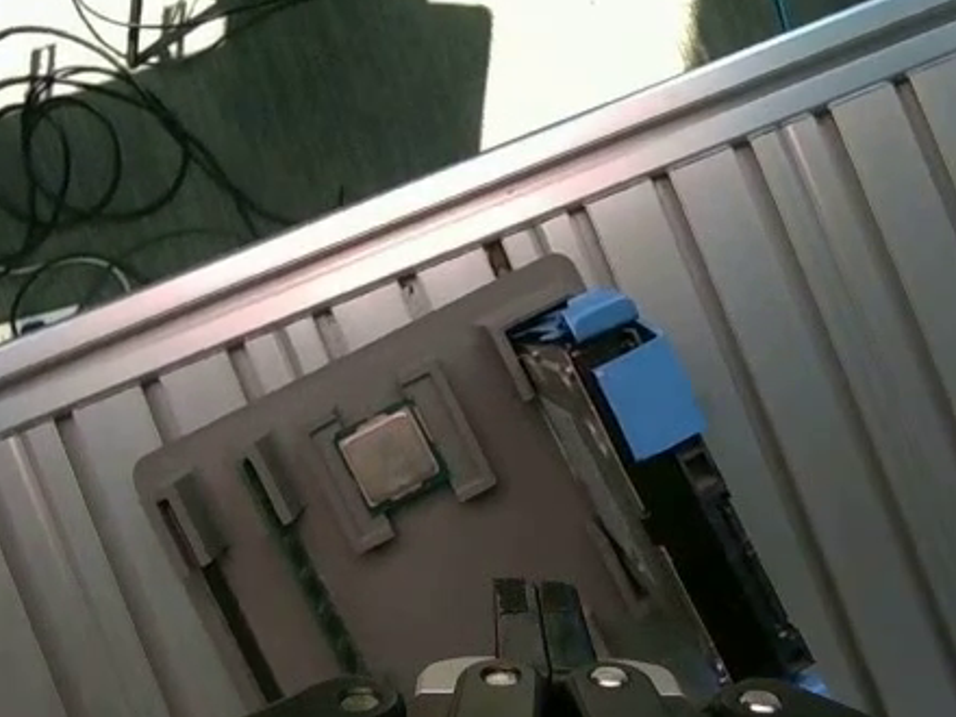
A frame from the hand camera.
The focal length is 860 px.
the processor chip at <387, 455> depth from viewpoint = 35.1 cm.
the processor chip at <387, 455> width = 3.4 cm.
